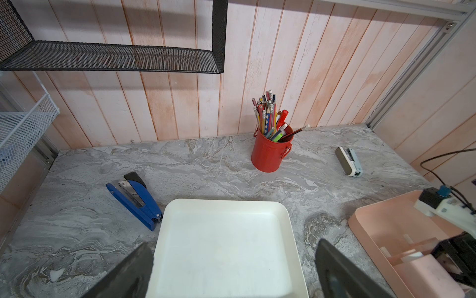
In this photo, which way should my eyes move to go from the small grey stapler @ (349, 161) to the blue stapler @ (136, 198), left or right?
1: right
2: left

2

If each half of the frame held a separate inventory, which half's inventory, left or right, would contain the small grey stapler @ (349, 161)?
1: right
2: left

1

